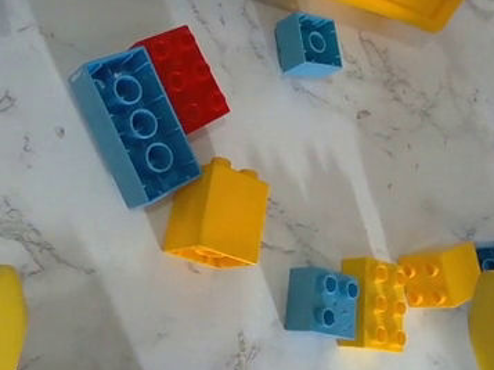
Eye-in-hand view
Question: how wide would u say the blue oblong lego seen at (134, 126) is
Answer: ~0.04m

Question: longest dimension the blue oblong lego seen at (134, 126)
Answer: ~0.06m

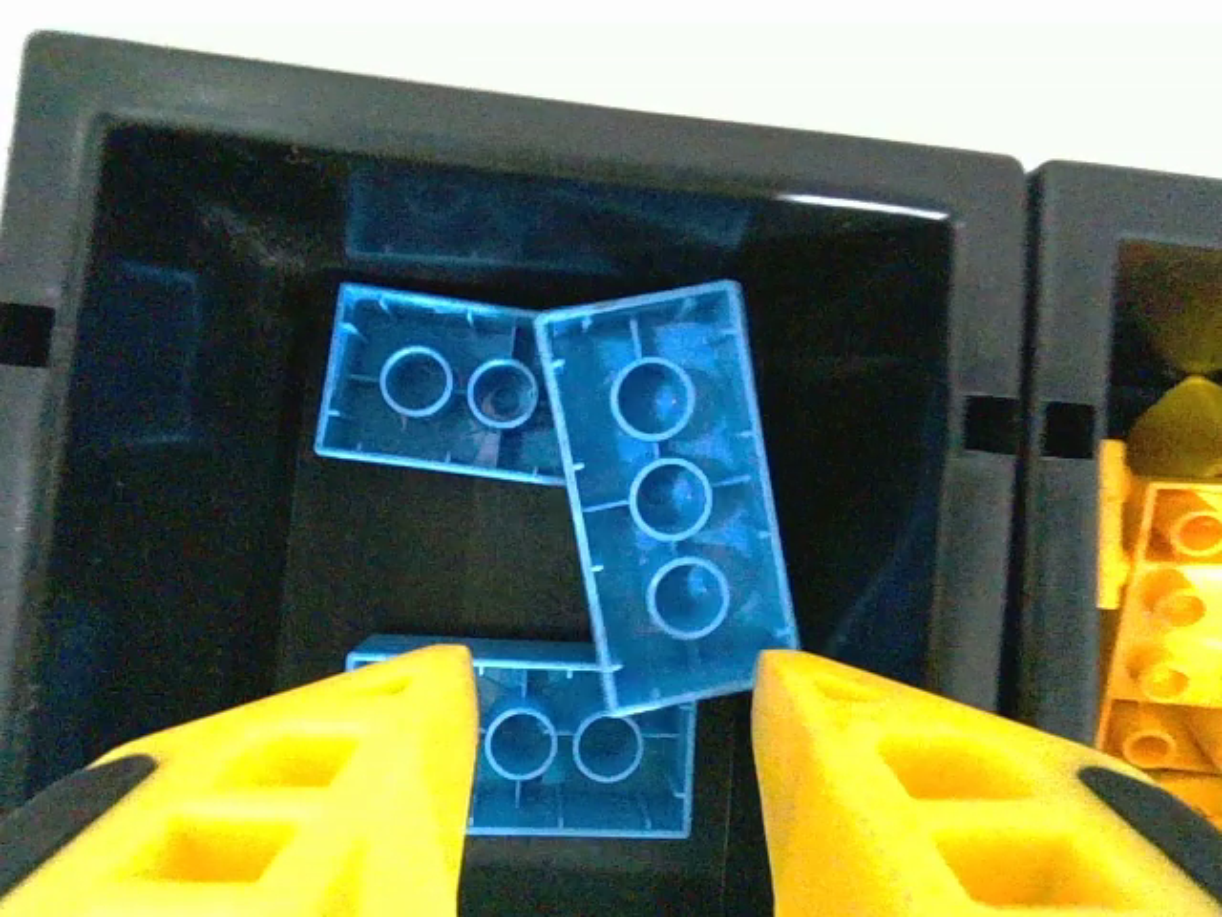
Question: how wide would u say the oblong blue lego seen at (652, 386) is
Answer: ~0.03m

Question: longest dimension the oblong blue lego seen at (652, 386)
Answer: ~0.06m

